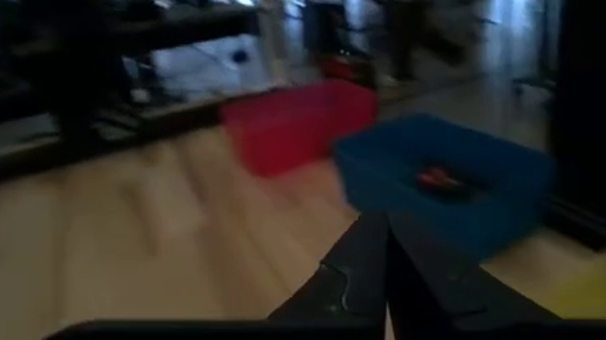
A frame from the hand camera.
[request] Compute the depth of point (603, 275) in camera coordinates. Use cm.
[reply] 26.6 centimetres
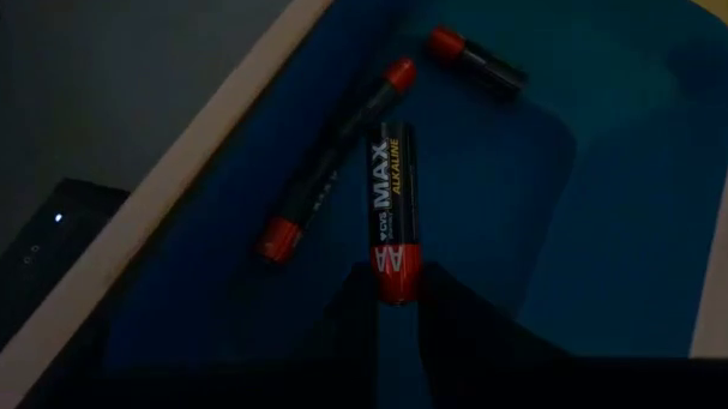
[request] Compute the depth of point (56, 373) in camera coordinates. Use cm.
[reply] 10.8 centimetres
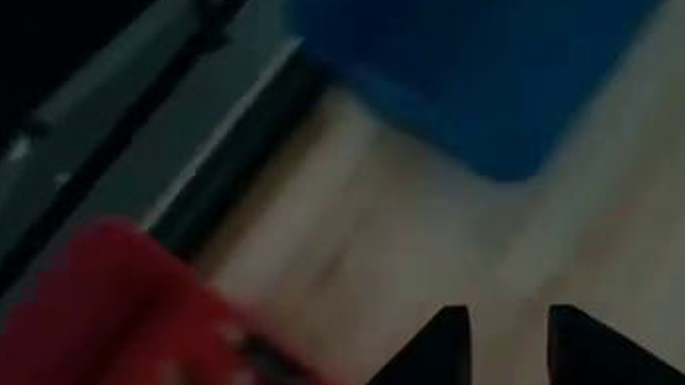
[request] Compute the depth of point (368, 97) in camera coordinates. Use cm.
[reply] 31.3 centimetres
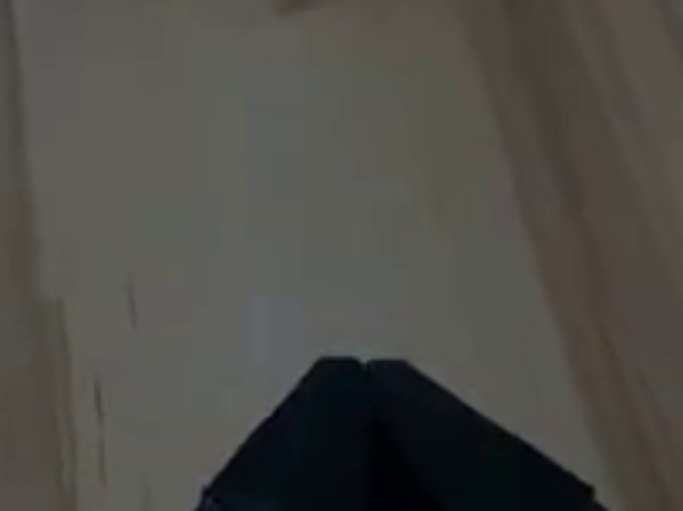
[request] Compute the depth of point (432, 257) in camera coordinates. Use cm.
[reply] 25.0 centimetres
